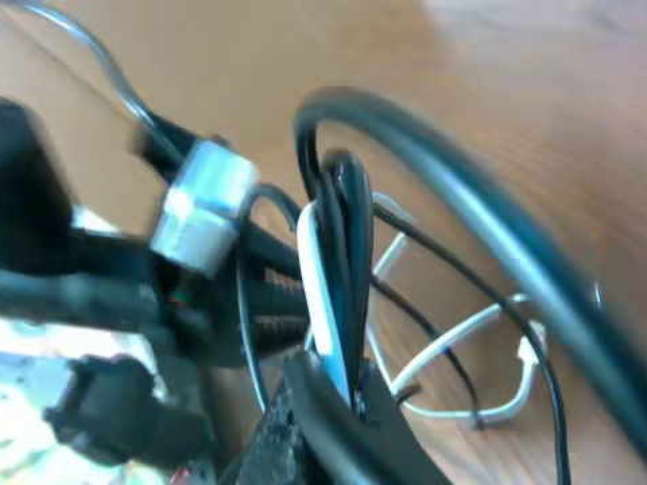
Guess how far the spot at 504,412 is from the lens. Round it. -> Looks like 12 inches.
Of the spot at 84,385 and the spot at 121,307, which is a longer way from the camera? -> the spot at 84,385
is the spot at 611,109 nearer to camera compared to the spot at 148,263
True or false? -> False
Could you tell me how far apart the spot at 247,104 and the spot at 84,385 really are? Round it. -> 26 inches
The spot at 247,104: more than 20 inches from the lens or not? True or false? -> True
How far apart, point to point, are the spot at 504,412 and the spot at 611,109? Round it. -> Looks like 12 inches.
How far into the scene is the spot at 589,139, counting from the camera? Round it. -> The depth is 16 inches.
